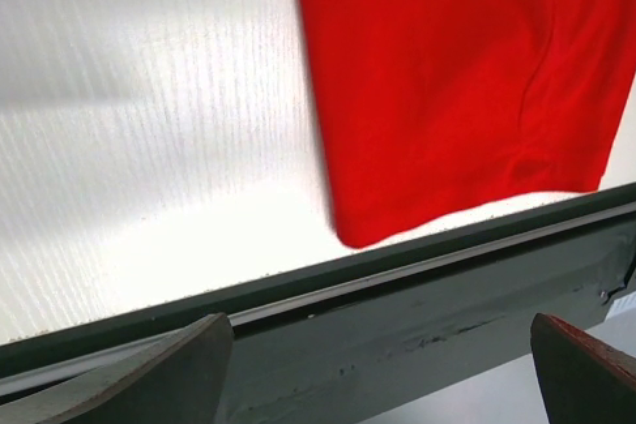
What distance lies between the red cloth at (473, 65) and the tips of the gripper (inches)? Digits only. 6.1
